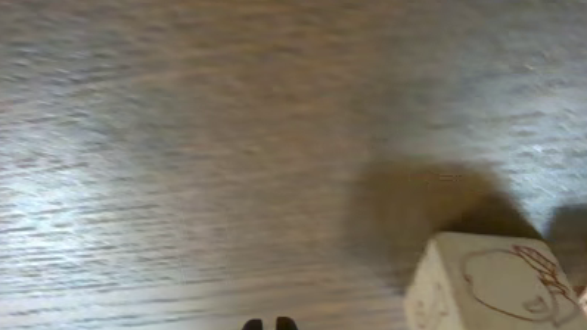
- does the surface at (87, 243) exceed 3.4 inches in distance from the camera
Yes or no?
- yes
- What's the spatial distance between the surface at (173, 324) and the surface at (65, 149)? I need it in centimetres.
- Just about 6.9 centimetres.
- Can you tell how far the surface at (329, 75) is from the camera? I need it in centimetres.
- Approximately 9.5 centimetres.
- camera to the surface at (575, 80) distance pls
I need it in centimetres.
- The surface at (575, 80) sits about 9.6 centimetres away.
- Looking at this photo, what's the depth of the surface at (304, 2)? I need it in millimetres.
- That's 86 millimetres.
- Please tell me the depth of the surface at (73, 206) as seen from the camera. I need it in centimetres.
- Estimated at 11.6 centimetres.
